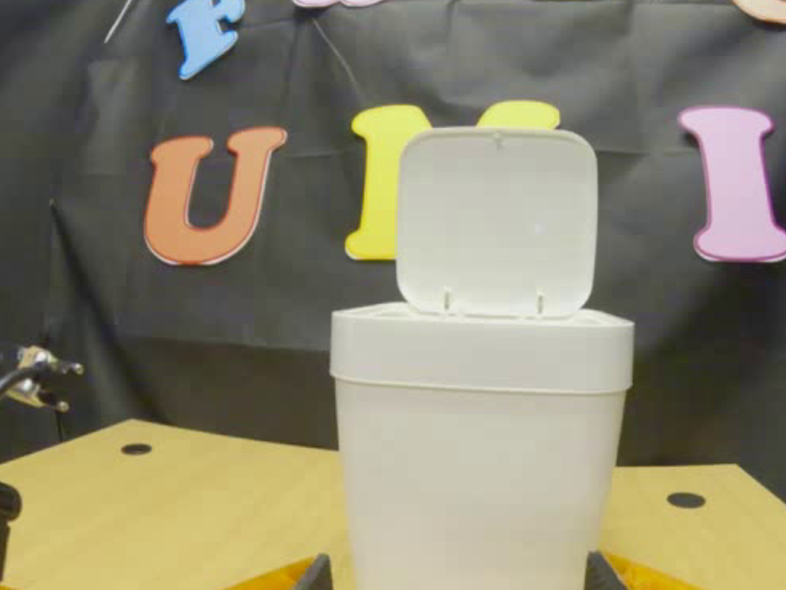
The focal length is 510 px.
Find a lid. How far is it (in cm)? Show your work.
Position in the image: (497, 194)
Edge pixels: (396, 223), (596, 223)
Span in the image = 596 - 396 = 200 px
Real span ≈ 19.2 cm
Distance from the camera = focal length · real span / span in the image = 510 · 19.2 / 200 = 49.0 cm
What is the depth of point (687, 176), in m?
0.716
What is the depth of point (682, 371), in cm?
75.0
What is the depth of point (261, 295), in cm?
83.5
